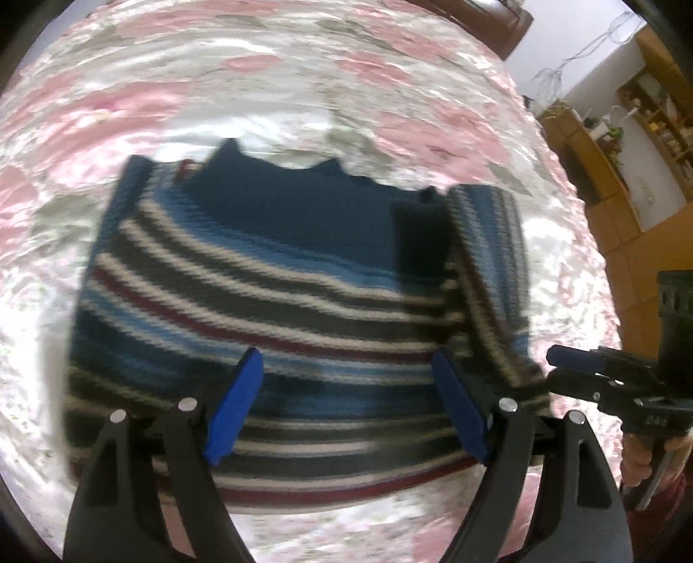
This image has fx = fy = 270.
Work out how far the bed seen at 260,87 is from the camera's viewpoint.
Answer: 9.8 inches, roughly.
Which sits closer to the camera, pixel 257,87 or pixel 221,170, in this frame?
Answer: Pixel 221,170 is closer.
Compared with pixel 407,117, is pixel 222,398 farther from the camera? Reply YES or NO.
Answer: NO
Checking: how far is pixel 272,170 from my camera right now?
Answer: The camera is 8.3 inches from pixel 272,170.
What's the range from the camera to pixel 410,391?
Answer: Approximately 7.4 inches.
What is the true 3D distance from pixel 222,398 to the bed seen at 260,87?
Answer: roughly 13.2 inches
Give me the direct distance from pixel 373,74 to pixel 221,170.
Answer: Approximately 14.9 inches.
